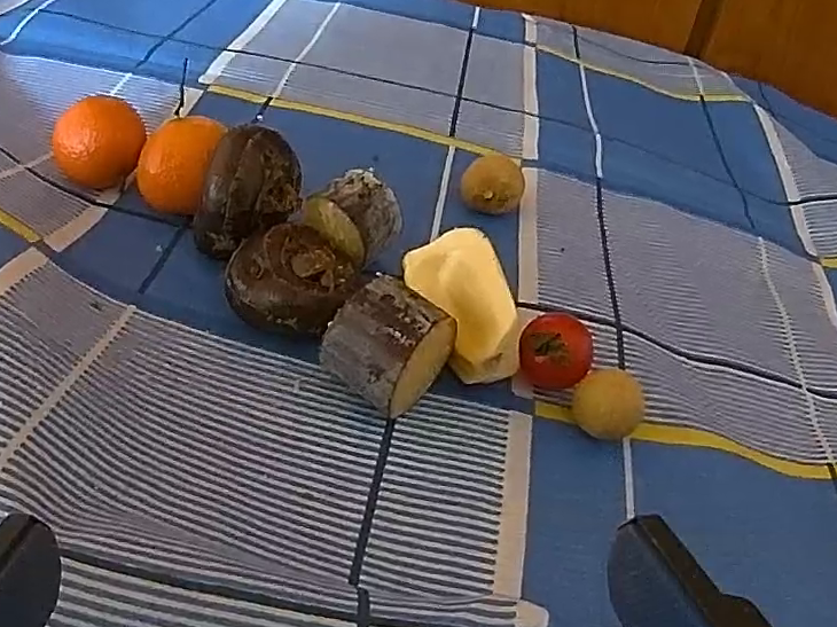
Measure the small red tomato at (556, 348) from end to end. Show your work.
Physical span ≈ 2.6 cm
Opposite edges: (556, 314), (556, 392)
Span in the image = 392 − 314 = 78 px
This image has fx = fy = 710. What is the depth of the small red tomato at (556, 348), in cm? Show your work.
Distance = focal length × physical span / span in the image = 710 × 2.6 / 78 = 23.7 cm
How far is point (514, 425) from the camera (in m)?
0.221
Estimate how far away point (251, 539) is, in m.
0.180
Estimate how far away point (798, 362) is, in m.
0.259
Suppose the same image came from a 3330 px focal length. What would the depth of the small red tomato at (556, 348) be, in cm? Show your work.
Distance = focal length × physical span / span in the image = 3330 × 2.6 / 78 = 111.0 cm
